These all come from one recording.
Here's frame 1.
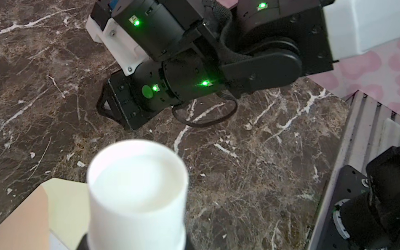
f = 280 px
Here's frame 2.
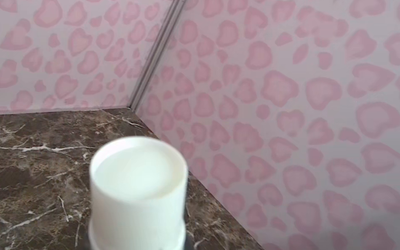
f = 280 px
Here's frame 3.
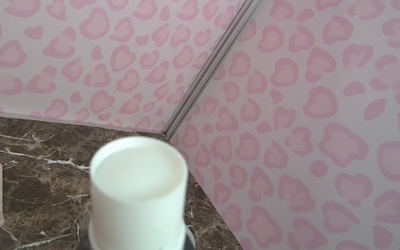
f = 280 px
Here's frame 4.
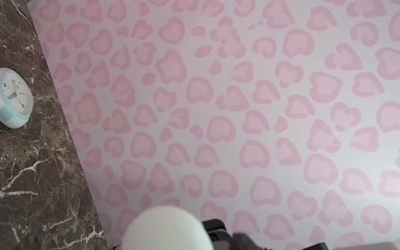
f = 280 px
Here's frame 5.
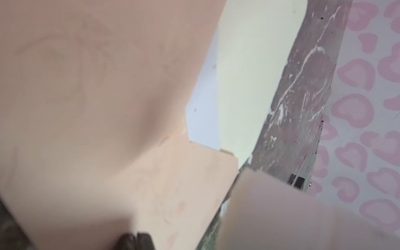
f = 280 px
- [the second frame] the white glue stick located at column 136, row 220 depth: 6 cm
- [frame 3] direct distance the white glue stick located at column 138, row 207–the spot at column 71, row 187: 54 cm
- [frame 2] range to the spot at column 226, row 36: 83 cm
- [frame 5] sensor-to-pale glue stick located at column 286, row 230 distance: 7 cm
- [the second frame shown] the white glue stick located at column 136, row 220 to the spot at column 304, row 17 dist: 77 cm
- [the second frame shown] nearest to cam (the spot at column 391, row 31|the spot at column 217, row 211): the spot at column 391, row 31
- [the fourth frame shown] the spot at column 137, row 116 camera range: 76 cm
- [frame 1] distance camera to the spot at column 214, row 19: 24 cm
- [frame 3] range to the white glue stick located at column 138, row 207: 6 cm
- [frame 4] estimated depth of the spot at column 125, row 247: 7 cm
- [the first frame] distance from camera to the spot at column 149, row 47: 24 cm
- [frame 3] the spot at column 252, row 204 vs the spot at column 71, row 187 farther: the spot at column 252, row 204
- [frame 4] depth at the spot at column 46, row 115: 60 cm
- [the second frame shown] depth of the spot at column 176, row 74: 92 cm
